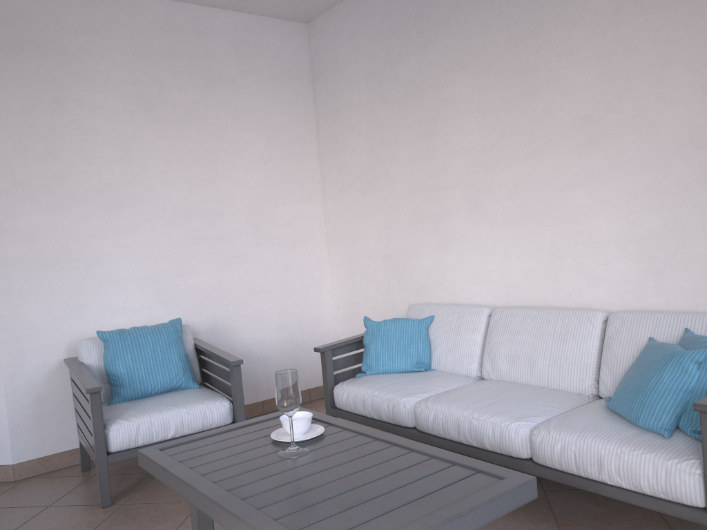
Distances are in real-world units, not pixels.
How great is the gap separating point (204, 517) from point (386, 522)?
90 centimetres

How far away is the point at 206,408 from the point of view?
3.27 metres

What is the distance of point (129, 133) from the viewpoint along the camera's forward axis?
12.8 feet

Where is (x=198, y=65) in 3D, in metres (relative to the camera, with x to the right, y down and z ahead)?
(-1.06, -1.37, 4.20)

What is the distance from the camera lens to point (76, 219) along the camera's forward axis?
3705 mm

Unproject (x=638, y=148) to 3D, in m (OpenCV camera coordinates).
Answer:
(1.29, -0.53, 2.77)

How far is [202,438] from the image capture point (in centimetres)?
238

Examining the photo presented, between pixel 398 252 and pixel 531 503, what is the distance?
1.94 m

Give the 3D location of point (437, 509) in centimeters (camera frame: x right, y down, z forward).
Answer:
(22, 63, 158)

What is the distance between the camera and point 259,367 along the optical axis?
14.5ft

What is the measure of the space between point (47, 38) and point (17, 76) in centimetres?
31

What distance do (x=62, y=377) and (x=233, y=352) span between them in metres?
1.11

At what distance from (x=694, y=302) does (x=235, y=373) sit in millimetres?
2268

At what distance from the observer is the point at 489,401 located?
2.73 metres

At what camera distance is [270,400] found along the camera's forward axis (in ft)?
14.6

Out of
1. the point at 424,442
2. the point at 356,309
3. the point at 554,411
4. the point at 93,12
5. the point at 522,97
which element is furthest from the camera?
the point at 356,309

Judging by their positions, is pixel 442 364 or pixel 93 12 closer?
pixel 442 364

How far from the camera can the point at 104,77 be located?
3.82m

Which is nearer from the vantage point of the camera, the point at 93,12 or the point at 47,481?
the point at 47,481

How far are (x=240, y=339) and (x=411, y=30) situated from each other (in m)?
2.37

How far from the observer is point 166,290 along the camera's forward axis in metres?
4.02

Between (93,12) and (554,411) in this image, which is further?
(93,12)

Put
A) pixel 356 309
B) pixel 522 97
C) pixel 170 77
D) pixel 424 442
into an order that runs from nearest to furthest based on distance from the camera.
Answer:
pixel 424 442
pixel 522 97
pixel 170 77
pixel 356 309
